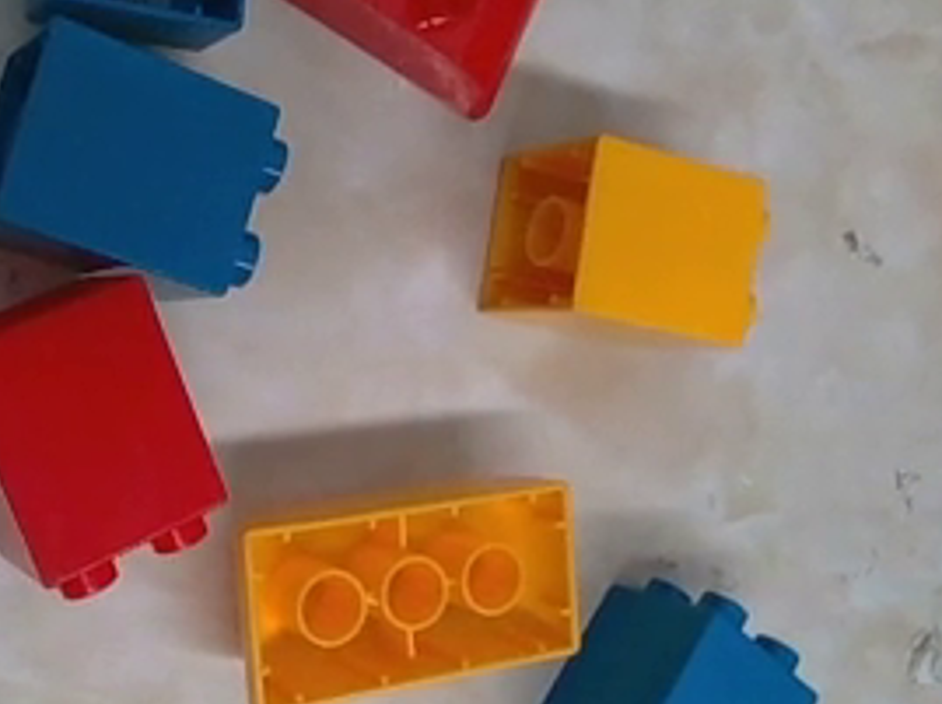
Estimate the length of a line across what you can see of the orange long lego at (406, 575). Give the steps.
Real size ≈ 3.3 cm
Edges: (393, 497), (424, 684)
Apparent size = √((424 - 393)² + (684 - 497)²) = 190 px
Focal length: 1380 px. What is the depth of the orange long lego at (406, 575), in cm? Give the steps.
Distance = focal length · real size / apparent size = 1380 · 3.3 / 190 = 24.0 cm
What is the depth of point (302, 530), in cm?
22.9
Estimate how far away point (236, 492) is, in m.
0.248
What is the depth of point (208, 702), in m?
0.247
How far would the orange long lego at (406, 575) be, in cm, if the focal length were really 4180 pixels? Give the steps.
Distance = focal length · real size / apparent size = 4180 · 3.3 / 190 = 72.6 cm
